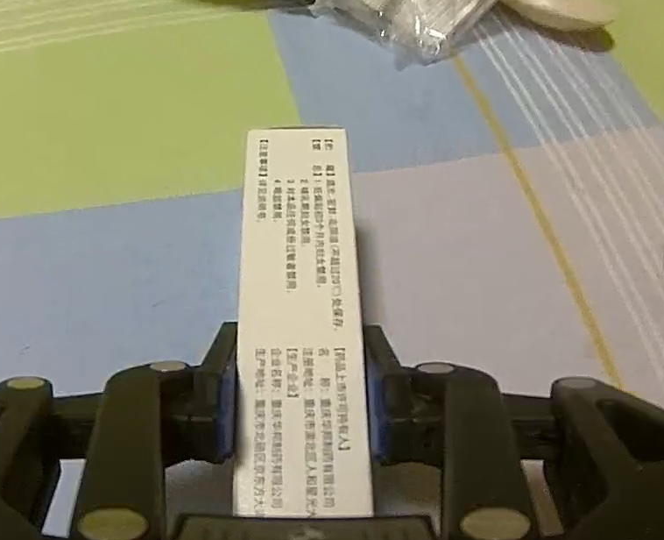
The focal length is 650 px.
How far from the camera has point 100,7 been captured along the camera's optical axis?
26.8 centimetres

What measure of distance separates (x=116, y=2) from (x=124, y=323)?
0.164m

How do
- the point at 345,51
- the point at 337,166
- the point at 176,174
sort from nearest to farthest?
the point at 337,166
the point at 176,174
the point at 345,51

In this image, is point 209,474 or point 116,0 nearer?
point 209,474

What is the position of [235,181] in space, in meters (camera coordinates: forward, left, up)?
(0.219, 0.033, 0.030)

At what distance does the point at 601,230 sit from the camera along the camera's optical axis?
0.701 feet

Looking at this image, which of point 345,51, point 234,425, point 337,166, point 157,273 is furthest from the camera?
point 345,51

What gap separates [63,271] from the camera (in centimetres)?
19.6

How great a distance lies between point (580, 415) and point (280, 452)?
0.188 feet

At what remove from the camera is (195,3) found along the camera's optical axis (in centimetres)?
27.0

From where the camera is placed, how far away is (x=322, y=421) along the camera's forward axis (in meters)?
0.125

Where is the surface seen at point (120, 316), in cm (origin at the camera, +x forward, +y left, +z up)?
(18.9, 6.3, -1.5)

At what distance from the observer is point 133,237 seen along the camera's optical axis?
205 millimetres

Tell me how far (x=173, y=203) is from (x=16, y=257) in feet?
0.185

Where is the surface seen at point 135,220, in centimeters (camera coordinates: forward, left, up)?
(20.8, 6.4, 1.5)

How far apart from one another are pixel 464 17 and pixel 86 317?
188mm

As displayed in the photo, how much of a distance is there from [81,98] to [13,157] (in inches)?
1.46

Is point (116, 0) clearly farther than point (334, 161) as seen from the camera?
Yes

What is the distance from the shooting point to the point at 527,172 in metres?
0.226

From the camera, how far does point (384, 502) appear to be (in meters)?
0.162

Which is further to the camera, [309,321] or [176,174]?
[176,174]

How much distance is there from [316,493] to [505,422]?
0.147 ft

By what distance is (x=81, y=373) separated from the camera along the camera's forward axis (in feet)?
0.587
